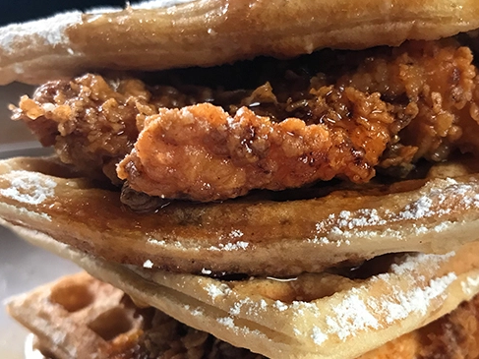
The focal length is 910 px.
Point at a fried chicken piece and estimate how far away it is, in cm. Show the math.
Pixel: (253, 150)
Edges: (119, 164), (389, 137)
Apparent size = √((389 - 119)² + (164 - 137)²) = 271 px
Physical size ≈ 6.5 cm
Depth = focal length · physical size / apparent size = 910 · 6.5 / 271 = 21.8 cm
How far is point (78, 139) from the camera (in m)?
0.244
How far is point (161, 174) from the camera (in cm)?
21.7
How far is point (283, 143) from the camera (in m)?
0.217
